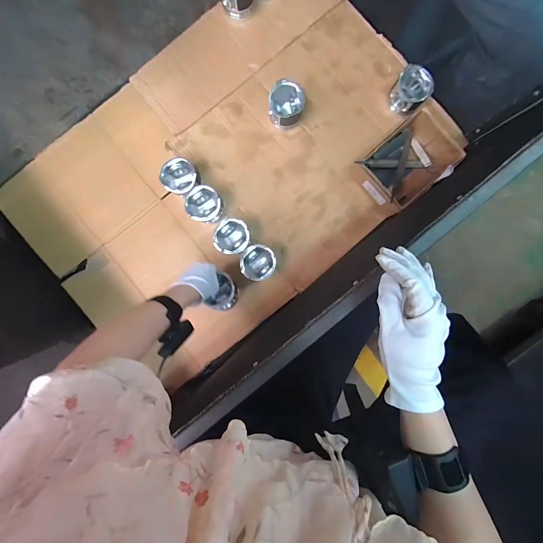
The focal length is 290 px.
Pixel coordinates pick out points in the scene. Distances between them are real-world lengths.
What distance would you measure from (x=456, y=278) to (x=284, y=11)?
102.4 centimetres

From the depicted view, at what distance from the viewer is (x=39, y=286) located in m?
0.74

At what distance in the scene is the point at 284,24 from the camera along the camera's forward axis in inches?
27.99

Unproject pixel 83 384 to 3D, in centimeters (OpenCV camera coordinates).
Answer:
(-16.4, 9.9, 25.2)

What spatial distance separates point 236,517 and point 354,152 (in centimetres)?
74.8

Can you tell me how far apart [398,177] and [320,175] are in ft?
0.60

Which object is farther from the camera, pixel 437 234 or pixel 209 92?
pixel 209 92

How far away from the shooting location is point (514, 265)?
1.04 metres

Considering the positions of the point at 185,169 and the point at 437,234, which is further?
the point at 185,169

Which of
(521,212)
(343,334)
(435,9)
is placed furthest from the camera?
(521,212)

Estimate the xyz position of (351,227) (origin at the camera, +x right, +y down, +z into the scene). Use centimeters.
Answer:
(20.5, -11.4, 74.0)

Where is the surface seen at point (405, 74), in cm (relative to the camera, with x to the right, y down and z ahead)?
(31.4, -46.1, 67.6)

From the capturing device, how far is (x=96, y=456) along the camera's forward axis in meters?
0.19

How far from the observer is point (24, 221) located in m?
0.75

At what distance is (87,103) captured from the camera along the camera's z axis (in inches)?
27.79

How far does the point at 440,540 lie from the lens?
291 millimetres

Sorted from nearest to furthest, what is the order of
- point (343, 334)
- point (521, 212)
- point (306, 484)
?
point (306, 484), point (343, 334), point (521, 212)

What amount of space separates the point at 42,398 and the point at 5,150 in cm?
71.8

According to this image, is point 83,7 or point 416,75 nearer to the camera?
point 83,7

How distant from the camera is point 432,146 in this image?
695 mm

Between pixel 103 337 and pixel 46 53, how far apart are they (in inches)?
22.53

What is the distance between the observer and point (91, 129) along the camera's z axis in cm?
74.4

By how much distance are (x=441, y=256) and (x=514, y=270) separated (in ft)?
0.79
